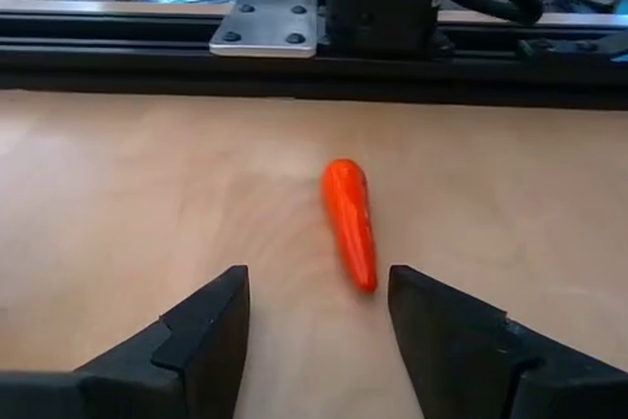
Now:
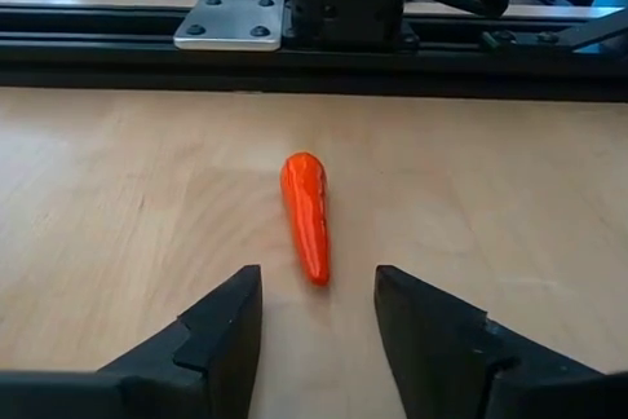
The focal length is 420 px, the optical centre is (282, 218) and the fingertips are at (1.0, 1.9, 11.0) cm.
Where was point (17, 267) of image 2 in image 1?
[63, 267]
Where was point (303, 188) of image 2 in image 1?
[345, 194]
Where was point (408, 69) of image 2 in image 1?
[444, 76]
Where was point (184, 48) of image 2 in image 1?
[220, 54]
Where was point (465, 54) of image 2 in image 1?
[501, 62]
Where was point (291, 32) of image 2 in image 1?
[326, 40]
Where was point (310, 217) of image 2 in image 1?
[355, 223]
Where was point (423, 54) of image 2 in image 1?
[458, 62]
